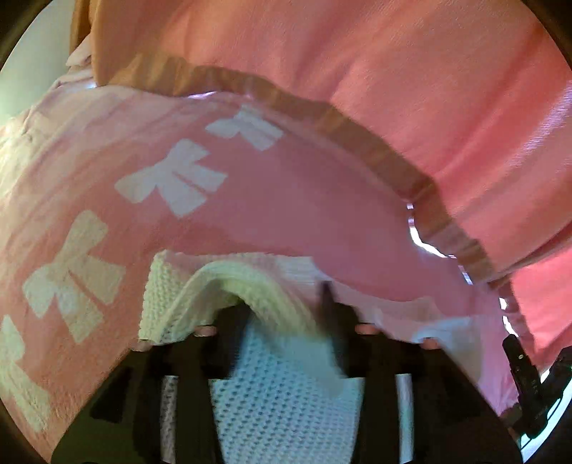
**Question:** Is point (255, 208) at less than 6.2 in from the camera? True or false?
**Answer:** false

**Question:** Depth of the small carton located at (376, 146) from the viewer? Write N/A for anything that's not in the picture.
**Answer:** N/A

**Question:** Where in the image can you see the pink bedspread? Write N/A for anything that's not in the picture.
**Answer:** (293, 199)

